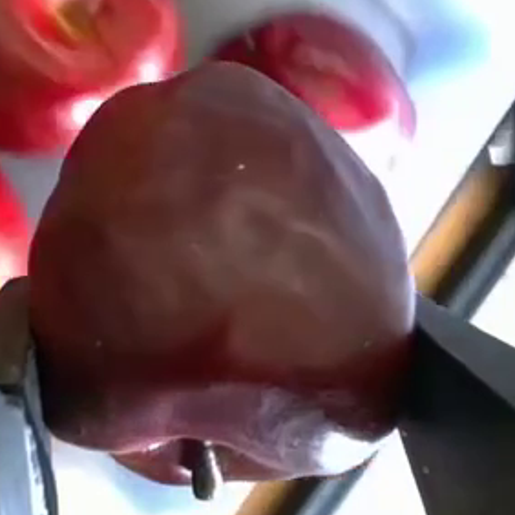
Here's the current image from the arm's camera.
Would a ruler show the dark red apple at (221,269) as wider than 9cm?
no
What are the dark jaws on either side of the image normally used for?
Gripping and holding objects
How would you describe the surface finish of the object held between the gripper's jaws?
Smooth and glossy
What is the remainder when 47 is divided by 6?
The remainder is 5, because 6 times 7 is 42 and 47 minus 42 is 5.
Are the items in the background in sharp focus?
No, the items in the background appear blurred.
